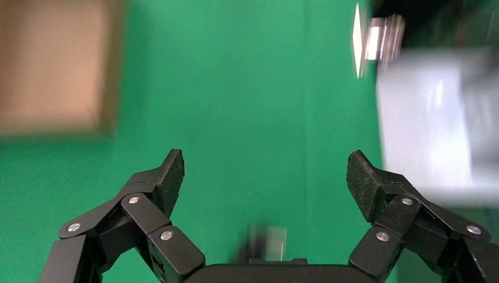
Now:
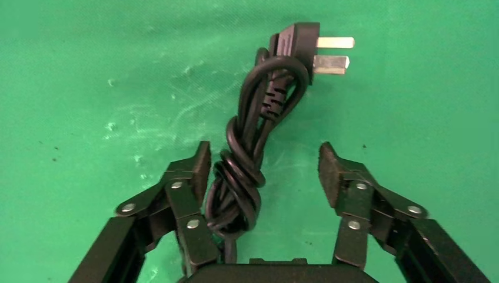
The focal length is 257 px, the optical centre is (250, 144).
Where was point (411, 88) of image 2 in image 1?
[329, 252]
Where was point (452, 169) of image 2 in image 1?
out of view
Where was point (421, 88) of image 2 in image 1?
[335, 253]
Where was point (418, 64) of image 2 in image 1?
[333, 239]
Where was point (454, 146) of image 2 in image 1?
out of view
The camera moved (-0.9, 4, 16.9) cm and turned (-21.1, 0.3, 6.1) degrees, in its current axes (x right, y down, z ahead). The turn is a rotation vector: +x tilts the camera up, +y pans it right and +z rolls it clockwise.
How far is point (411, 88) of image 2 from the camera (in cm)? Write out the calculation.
Same point in image 1: (329, 252)
Lens distortion: small
Without the rotation = (329, 252) rotated by (21.1, -0.3, -6.1) degrees = (327, 144)
Disparity in x = 327 - 411 = -84 px
Pixels from centre = 327 - 250 = 77 px
Depth = (focal length * move right - pixels from centre * move ahead) / disparity = (257 * (-0.9) - 77 * 16.9) / (-84) = (-231.3 - 1301.3) / (-84) = -1532.6 / (-84) = 18.2 cm
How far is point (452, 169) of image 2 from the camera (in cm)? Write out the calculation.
Same point in image 1: out of view, so can't triangulate
Depth ~ 19.9 cm
